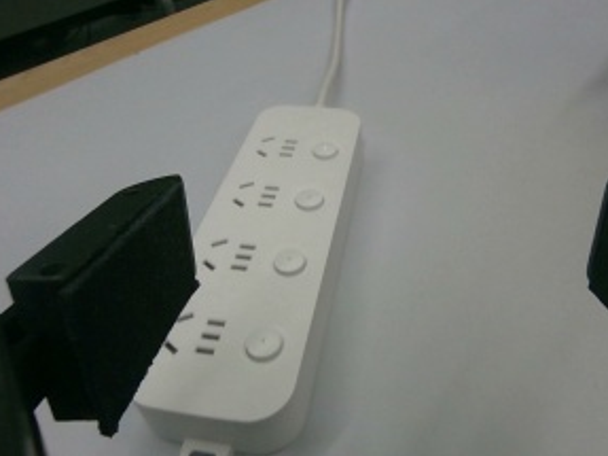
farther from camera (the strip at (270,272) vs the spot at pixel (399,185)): The spot at pixel (399,185)
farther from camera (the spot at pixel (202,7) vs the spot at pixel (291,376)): The spot at pixel (202,7)
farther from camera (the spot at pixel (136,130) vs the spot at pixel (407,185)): The spot at pixel (136,130)
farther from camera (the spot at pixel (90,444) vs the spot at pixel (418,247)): The spot at pixel (418,247)
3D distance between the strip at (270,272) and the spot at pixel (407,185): 4.9 inches
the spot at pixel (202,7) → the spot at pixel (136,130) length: 10.2 inches
